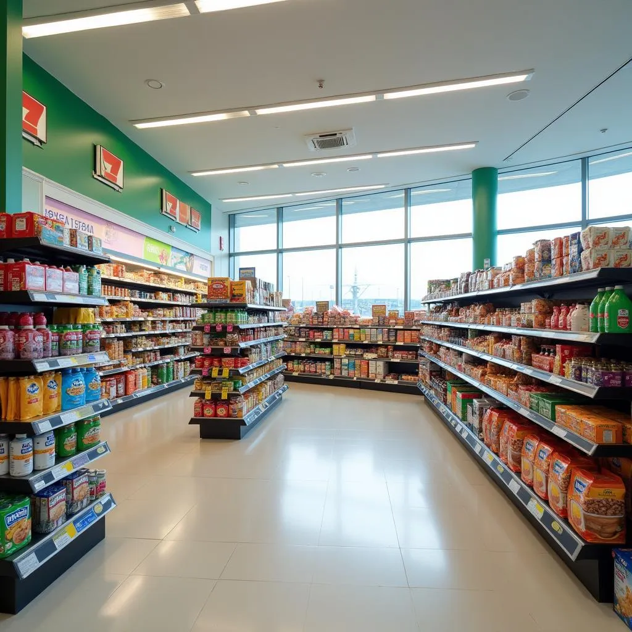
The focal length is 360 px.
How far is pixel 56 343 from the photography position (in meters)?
2.16

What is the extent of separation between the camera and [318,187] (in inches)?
357

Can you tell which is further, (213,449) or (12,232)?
(213,449)

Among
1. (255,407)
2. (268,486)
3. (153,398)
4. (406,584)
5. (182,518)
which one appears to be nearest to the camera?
(406,584)

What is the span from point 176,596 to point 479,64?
6.21m

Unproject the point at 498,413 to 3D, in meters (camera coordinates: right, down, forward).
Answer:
(1.75, 0.94, 3.44)

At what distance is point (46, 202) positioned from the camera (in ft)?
15.8

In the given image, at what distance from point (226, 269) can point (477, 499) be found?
9687 millimetres

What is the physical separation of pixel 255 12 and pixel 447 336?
4789 mm

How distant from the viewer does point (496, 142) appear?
22.3ft

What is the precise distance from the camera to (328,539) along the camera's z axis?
8.19ft

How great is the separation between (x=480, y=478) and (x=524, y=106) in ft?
18.2

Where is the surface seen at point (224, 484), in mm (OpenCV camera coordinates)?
(-841, 1559, 3305)

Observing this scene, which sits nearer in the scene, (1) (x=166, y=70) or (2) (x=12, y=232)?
(2) (x=12, y=232)

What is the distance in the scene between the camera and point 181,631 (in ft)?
5.76

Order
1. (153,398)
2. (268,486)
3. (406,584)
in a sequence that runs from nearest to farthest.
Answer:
(406,584), (268,486), (153,398)

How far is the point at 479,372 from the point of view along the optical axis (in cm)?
416

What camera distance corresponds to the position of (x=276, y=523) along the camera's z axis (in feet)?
8.82

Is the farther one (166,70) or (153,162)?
(153,162)

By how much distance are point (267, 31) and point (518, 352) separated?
4.36 metres

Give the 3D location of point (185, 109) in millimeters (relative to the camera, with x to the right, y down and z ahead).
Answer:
(-2043, -3231, 5602)

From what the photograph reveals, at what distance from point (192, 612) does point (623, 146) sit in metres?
9.86

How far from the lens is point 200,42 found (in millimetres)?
4223
